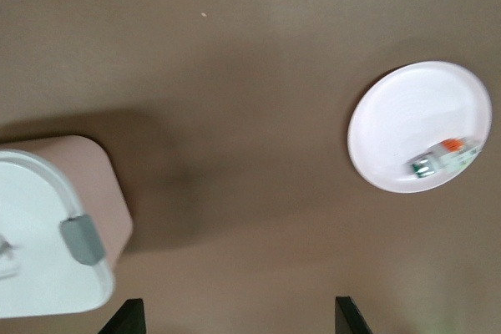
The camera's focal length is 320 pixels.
Q: With 60 centimetres more along my pointing direction, would I still be short of the pink plate near column 409, row 109? True or false?
A: False.
Q: vertical offset, wrist-cam image, gripper line to the pink plate near column 409, row 109
No need to be exact.
A: Up 13 centimetres.
Q: How far do I need to slide sideways to line up with the pink plate near column 409, row 109? No need to be exact.
A: Right 22 centimetres.
Q: How far do I shift left or right to line up with the box near column 43, row 235? No need to be exact.
A: Left 25 centimetres.
